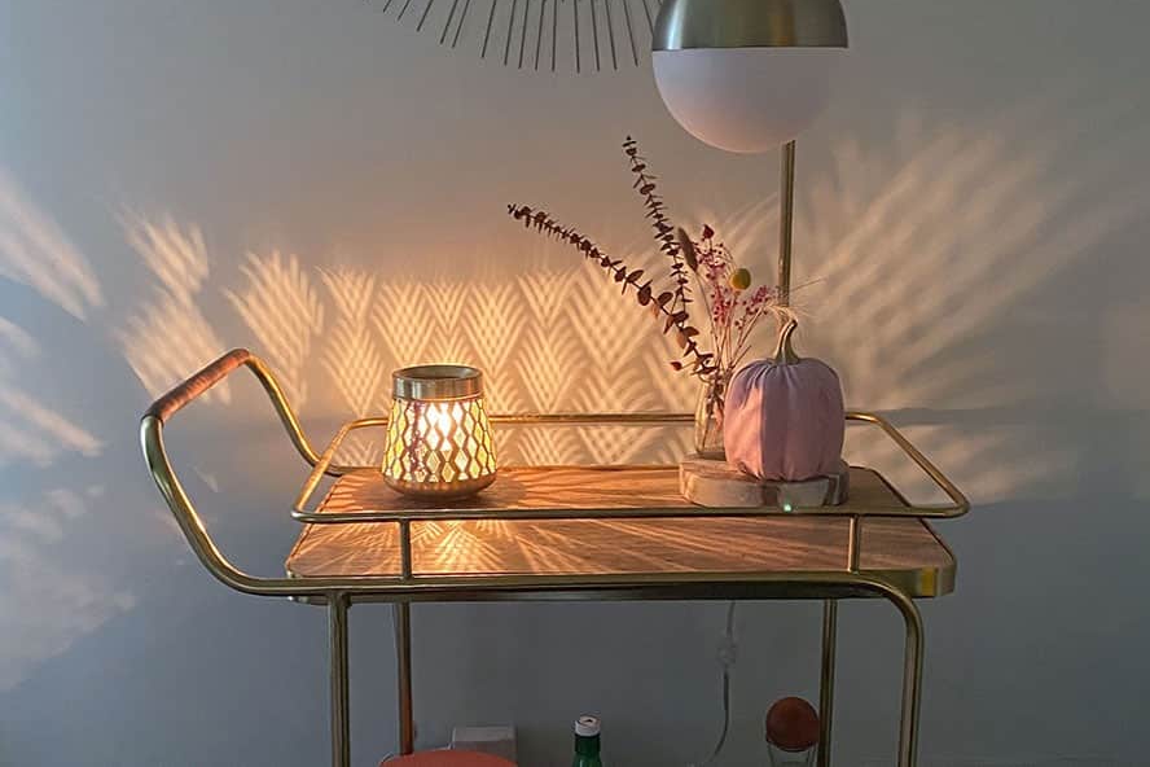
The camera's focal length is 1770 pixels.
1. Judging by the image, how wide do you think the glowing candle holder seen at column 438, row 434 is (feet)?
0.3
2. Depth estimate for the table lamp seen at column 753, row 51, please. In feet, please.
5.2
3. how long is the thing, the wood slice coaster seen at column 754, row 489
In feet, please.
0.6
